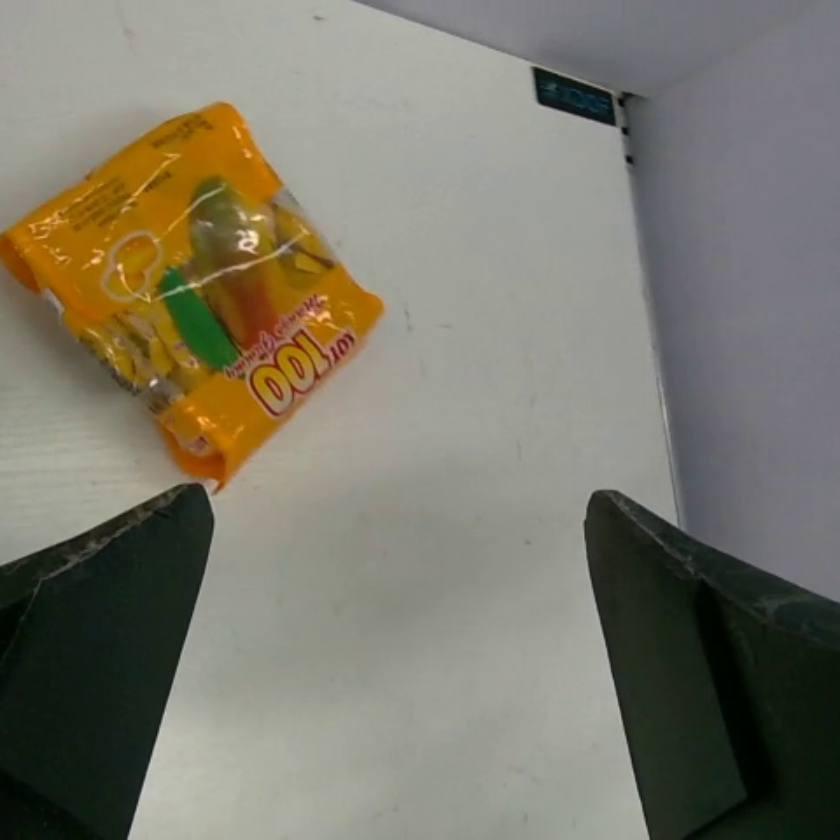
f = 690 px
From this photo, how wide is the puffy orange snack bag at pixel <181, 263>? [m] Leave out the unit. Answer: 0.140
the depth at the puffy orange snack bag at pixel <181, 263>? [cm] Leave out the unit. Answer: 32.7
